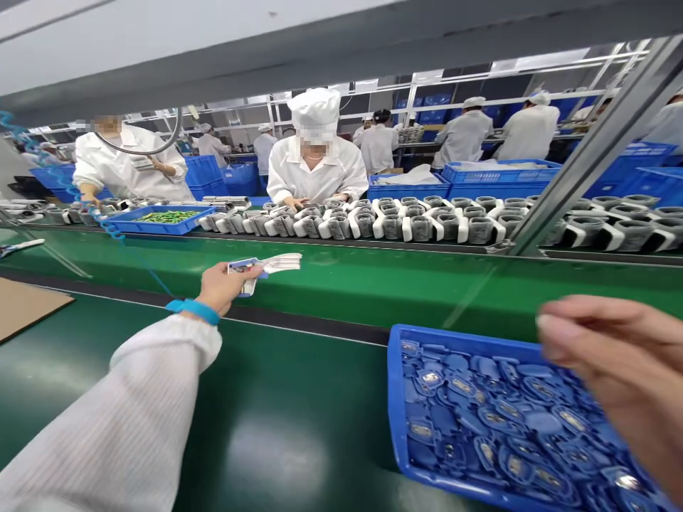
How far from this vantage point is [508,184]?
175.8 centimetres

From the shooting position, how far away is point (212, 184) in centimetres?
209.3

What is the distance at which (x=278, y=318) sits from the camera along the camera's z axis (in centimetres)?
50.5

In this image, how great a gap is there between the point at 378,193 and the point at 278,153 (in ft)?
3.280

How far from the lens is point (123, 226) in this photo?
0.711 metres

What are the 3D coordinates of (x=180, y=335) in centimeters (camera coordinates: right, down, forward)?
(-17.8, 11.8, 21.8)

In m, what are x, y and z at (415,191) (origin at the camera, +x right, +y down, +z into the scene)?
(0.509, -0.623, 1.725)

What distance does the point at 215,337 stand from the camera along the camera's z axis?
0.862ft

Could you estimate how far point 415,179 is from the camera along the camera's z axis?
1823 millimetres

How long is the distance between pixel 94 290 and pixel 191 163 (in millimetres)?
1980

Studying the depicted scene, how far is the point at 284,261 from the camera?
16.55 inches

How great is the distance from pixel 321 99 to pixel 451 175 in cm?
140.4

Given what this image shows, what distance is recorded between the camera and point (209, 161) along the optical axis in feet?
6.791

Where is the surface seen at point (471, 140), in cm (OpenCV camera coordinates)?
(142.9, -173.7, 281.3)

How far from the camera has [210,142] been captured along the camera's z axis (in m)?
2.995
